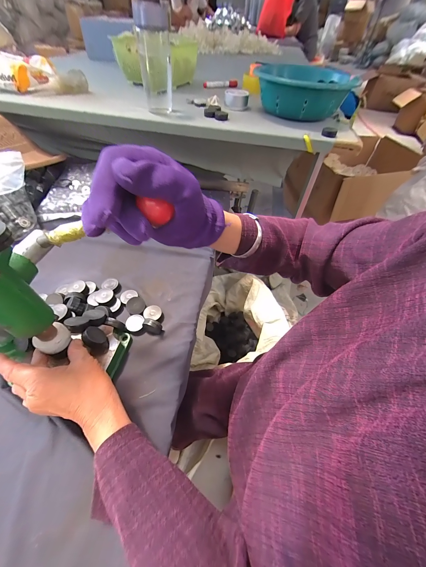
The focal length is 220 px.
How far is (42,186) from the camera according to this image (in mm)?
614

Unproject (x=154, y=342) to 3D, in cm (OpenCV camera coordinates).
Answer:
(-10.2, 10.2, 38.6)

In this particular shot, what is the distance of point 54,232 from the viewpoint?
0.810ft

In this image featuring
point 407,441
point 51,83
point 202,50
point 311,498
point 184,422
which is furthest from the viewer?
point 202,50

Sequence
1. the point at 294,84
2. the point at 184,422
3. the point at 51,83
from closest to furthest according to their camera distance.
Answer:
the point at 184,422 < the point at 294,84 < the point at 51,83

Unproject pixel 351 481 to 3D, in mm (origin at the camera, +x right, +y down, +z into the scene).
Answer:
(101, 144, 163)

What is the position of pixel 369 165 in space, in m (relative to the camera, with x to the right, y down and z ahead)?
(1.066, -0.807, 1.521)

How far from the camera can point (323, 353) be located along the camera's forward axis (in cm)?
25.7

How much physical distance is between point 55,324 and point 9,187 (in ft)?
1.33

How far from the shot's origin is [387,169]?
1.55 metres

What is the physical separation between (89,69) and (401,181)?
1.61 meters

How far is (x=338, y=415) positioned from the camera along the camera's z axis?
191 mm

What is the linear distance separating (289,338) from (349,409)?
0.11 metres

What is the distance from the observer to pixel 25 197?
1.756ft

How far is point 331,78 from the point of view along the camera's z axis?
1.978 feet

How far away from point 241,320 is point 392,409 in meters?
0.68

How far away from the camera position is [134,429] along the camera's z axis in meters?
0.26

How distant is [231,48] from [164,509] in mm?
2055

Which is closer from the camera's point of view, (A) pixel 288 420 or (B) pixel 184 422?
(A) pixel 288 420

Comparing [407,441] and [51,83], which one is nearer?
[407,441]

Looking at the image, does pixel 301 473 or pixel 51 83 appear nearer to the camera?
pixel 301 473

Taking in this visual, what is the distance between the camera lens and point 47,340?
28.6 cm

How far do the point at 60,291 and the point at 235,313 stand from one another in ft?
1.96
